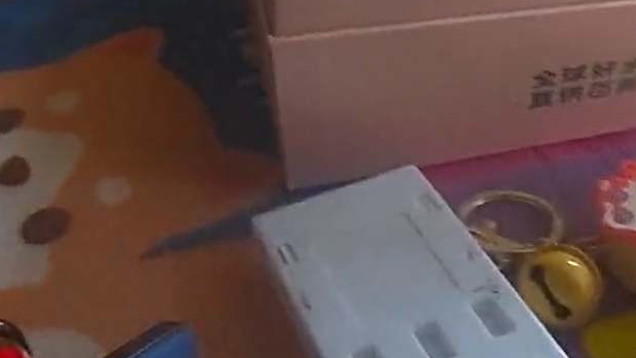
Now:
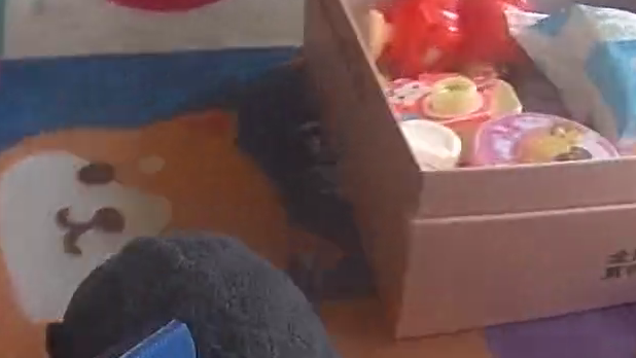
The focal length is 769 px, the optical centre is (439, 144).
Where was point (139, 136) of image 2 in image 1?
[51, 72]
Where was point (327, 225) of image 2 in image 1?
[263, 141]
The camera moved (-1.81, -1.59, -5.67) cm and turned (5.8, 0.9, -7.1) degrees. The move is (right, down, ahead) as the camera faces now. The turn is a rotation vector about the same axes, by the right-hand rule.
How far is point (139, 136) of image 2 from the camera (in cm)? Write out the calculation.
In image 1: (51, 72)
Lens distortion: too large to triangulate
Depth ≈ 33.3 cm
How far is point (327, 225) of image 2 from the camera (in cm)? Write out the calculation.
In image 1: (263, 141)
Lens distortion: small
Corrected for the turn = (263, 141) rotated by (-5.8, -0.9, 7.1) degrees = (247, 196)
Shift in x = 247 - 327 = -80 px
Pixels from centre = 247 - 439 = -192 px
Depth = (focal length * move right - pixels from centre * move ahead) / shift = (769 * (-1.81) - (-192) * (-5.67)) / (-80) = (-1391.89 - 1088.64) / (-80) = -2480.53 / (-80) = 31.0 cm
